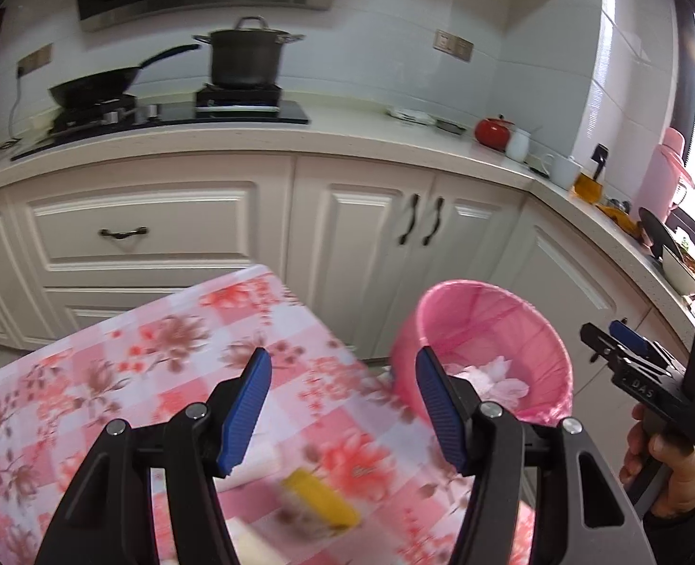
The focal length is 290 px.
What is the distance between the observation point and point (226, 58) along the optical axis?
50.7cm

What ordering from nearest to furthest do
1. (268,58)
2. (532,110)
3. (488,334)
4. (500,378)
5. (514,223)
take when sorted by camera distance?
1. (500,378)
2. (488,334)
3. (268,58)
4. (514,223)
5. (532,110)

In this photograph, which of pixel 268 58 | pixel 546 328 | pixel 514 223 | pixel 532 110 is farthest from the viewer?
pixel 532 110

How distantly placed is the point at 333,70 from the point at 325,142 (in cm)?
64.3

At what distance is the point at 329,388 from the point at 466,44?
1296mm

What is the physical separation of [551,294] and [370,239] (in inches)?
18.72

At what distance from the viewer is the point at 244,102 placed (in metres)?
0.57

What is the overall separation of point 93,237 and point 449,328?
764 millimetres

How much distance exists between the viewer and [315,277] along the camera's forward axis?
27.62 inches

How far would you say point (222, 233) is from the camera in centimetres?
56.6

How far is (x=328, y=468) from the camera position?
0.801 feet

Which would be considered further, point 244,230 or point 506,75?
point 506,75

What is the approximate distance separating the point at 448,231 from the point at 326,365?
0.50 metres

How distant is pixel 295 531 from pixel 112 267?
670 millimetres

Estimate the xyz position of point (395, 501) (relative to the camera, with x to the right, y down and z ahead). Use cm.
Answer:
(4.7, 21.1, 22.3)

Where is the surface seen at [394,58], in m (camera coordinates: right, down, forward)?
(0.177, -0.835, 0.853)

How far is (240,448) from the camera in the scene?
0.08 meters

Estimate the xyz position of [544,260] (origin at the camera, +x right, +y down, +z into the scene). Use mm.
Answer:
(500, -54, 623)

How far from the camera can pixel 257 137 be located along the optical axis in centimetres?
43.4

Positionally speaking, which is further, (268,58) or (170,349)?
(268,58)

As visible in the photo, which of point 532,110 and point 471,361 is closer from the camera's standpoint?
point 471,361

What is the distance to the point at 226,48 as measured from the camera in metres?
0.49

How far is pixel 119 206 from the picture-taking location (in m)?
0.46
